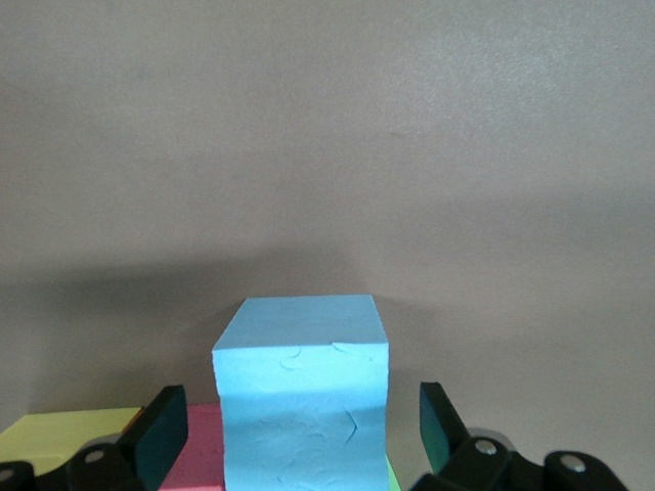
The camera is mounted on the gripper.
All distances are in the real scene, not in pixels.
> So how far is pixel (189, 335) from pixel (113, 417)?
2.3 inches
> Is the separation between pixel (520, 324) and the camera under 6 inches? Reply YES or NO.
NO
> Pixel (562, 153) — depth?
7.0 inches
> How far is pixel (139, 253) located from pixel (520, 324)?
7.3 inches
> Estimate the distance from the camera to pixel (113, 417).
7.8 inches
> Depth estimate for pixel (208, 373), please.
7.8 inches
> What's the distance to pixel (565, 306) from the camera position?
7.5 inches
